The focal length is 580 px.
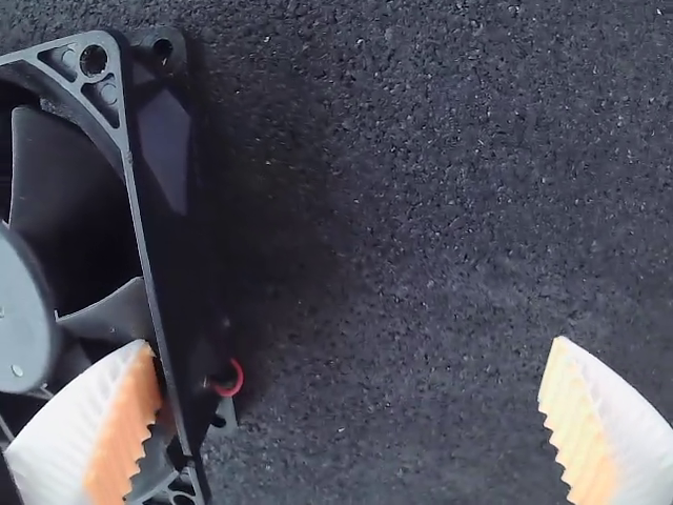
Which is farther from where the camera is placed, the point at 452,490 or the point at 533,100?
the point at 452,490

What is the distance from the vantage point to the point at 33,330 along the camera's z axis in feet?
0.307

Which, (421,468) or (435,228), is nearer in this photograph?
(435,228)

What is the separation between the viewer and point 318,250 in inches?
4.62

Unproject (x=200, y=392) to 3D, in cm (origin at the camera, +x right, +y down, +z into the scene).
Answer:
(-2.8, 2.5, 10.7)

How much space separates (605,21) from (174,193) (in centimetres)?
8.8

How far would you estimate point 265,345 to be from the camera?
0.418 feet

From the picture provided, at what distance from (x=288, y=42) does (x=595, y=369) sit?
87 mm

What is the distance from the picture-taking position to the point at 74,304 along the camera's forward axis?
97 millimetres

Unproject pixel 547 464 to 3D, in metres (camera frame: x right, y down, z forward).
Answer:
(0.053, 0.052, 0.135)

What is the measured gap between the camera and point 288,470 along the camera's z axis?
0.142 m

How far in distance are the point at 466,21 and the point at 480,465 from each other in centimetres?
10.5

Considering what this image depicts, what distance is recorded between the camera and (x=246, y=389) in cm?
13.3

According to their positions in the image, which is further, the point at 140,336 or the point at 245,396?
the point at 245,396

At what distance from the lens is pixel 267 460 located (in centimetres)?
14.1

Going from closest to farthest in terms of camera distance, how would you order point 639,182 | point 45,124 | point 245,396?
point 45,124 < point 639,182 < point 245,396

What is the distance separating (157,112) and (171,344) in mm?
39

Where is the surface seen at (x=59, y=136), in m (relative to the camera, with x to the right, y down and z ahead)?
(-0.047, -0.021, 0.083)

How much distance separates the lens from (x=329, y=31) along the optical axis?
100mm

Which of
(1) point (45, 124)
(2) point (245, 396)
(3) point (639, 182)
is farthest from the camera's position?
(2) point (245, 396)

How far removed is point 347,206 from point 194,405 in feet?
0.159

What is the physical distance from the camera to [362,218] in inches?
4.48
